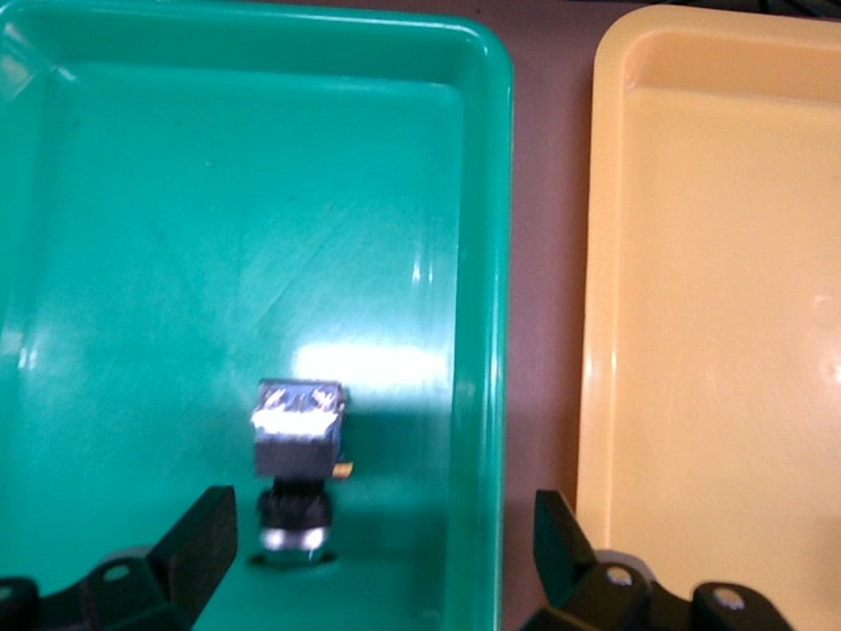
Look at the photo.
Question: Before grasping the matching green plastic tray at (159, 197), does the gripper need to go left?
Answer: yes

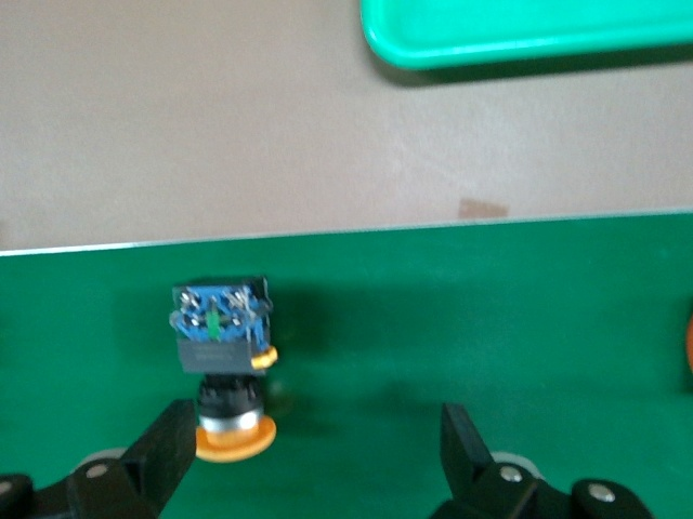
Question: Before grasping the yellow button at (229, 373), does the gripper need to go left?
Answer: yes

